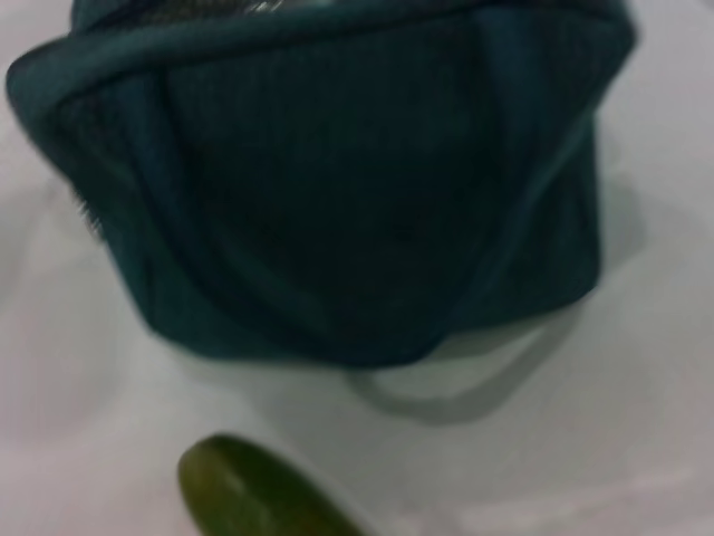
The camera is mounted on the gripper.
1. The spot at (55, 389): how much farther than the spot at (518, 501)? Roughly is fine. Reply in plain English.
Roughly 79 mm.
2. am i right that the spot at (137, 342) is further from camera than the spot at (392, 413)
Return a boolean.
true
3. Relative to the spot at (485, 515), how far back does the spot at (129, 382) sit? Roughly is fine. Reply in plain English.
Around 70 mm, I think.
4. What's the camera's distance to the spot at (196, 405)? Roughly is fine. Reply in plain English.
The depth is 310 mm.
